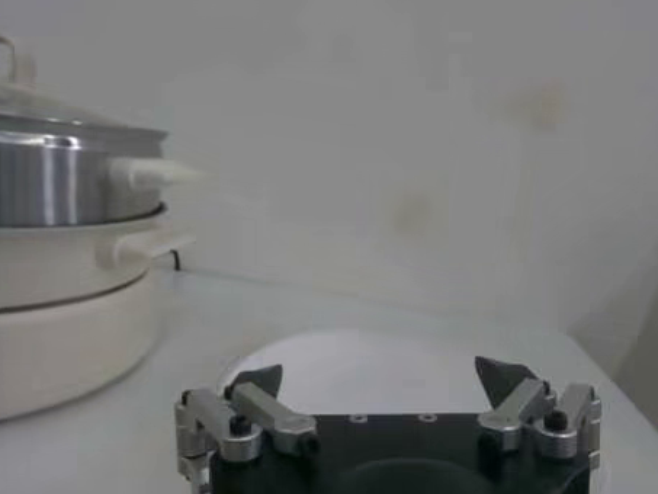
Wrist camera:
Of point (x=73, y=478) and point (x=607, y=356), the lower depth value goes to point (x=73, y=478).
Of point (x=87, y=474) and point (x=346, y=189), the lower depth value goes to point (x=87, y=474).
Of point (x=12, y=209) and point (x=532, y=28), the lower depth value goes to point (x=12, y=209).
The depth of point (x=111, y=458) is 342 mm.
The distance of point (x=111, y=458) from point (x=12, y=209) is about 181 mm.
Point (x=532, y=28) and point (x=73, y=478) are 709 mm apart.
